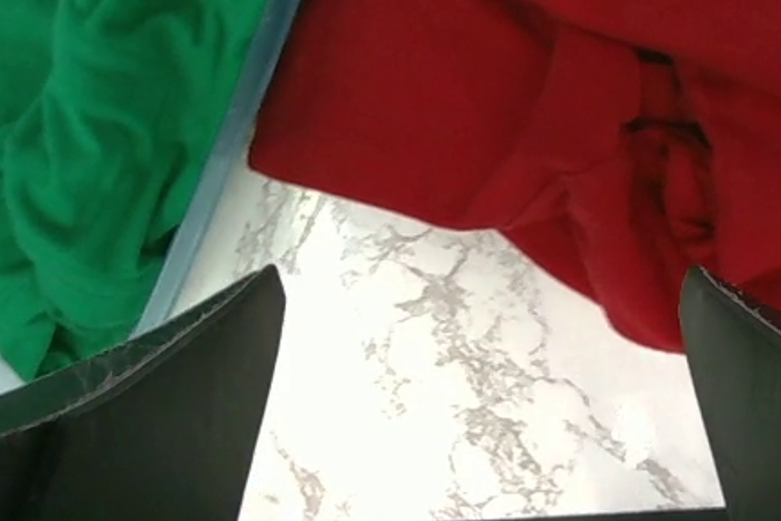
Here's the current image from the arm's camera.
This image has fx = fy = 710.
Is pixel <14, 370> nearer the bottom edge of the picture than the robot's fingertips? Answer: yes
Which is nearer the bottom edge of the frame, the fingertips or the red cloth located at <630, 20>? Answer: the fingertips
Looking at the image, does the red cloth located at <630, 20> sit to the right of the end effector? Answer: yes
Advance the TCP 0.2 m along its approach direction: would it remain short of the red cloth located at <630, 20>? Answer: no
